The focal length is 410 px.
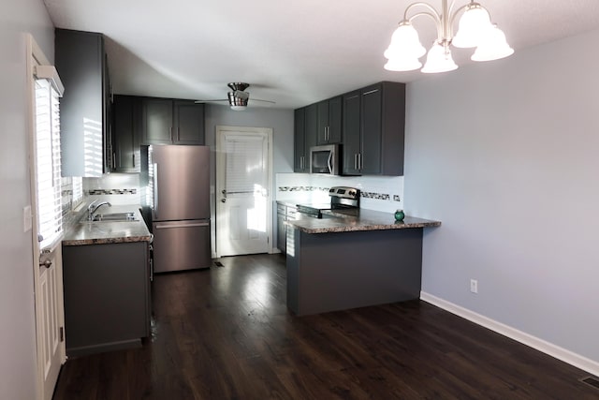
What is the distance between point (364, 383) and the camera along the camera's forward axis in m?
2.64

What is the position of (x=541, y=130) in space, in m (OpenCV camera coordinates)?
(1.86, -0.53, 3.12)

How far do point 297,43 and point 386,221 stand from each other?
1.97 meters

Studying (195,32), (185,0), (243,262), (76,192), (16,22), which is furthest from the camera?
(243,262)

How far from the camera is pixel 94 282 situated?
2.99 metres

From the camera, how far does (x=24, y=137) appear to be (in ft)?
6.25

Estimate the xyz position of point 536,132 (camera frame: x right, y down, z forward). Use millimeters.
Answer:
(1841, -523, 3152)

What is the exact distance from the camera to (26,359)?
185 centimetres

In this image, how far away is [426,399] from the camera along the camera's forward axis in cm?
247

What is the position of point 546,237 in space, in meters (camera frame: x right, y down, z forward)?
(1.89, 0.29, 3.11)

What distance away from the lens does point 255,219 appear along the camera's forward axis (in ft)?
21.0

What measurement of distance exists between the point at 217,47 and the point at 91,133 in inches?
46.0

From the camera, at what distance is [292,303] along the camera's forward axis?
394 cm

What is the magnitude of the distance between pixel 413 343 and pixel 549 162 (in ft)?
5.72

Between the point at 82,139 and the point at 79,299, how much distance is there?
1179 mm

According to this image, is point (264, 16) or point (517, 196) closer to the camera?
point (264, 16)

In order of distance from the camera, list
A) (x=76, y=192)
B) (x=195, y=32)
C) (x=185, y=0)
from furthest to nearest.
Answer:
(x=76, y=192) > (x=195, y=32) > (x=185, y=0)

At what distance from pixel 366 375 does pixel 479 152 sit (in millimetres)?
2166

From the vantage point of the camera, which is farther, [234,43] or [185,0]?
[234,43]

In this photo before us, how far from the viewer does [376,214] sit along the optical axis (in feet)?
15.8

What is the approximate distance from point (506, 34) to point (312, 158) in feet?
10.6

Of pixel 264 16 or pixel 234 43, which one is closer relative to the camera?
pixel 264 16

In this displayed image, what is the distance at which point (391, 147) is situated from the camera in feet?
14.6
